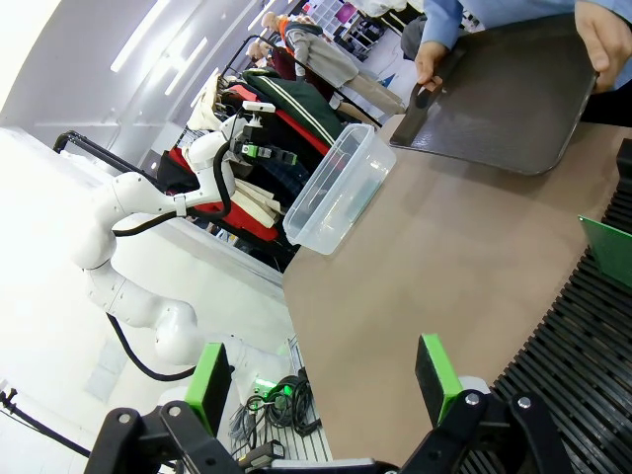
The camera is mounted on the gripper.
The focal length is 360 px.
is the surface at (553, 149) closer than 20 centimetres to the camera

nope

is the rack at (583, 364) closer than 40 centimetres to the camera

yep

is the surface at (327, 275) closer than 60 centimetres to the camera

nope

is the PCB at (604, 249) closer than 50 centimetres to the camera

yep

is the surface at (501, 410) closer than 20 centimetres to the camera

yep

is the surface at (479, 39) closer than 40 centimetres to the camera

nope

